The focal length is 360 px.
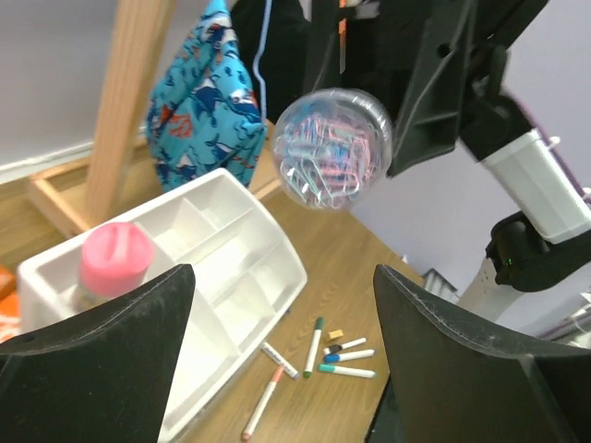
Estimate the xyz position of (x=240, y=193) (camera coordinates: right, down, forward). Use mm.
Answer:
(-67, -38, 424)

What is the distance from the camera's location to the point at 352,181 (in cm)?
17.3

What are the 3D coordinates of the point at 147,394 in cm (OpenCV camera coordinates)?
(-4.3, 4.9, 10.3)

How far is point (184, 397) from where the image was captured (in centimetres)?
31.4

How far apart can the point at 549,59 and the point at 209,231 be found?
0.699 meters

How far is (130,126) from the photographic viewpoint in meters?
0.399

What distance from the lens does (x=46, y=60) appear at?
52.0 cm

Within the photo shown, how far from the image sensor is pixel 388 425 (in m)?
0.639

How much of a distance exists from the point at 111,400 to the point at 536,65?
33.16 inches

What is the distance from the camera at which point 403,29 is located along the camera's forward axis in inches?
9.37

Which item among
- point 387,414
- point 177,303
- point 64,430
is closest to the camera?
point 64,430

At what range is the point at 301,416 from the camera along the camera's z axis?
1.873 feet

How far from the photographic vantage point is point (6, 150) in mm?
572

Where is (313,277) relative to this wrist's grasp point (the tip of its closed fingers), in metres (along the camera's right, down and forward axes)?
(0.039, 0.090, 0.620)

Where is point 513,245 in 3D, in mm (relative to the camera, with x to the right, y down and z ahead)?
(292, 26, 485)

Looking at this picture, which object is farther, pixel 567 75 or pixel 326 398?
pixel 567 75

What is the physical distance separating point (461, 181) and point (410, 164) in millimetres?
724

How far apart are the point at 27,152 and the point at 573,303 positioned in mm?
1172

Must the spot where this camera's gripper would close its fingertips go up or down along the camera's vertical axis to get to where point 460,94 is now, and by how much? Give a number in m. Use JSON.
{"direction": "up", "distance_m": 0.101}

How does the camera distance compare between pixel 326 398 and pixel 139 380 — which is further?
pixel 326 398

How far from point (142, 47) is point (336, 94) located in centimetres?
25.2

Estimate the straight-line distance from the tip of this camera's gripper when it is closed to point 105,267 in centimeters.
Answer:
13.3

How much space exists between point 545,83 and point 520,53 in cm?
7.5

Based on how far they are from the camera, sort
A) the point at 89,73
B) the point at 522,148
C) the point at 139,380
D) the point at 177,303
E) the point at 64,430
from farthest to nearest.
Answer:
the point at 89,73, the point at 522,148, the point at 177,303, the point at 139,380, the point at 64,430

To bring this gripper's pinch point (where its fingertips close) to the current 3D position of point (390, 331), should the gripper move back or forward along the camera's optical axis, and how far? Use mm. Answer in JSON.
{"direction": "back", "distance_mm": 23}

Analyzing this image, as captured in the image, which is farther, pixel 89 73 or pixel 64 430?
pixel 89 73

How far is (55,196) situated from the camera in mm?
534
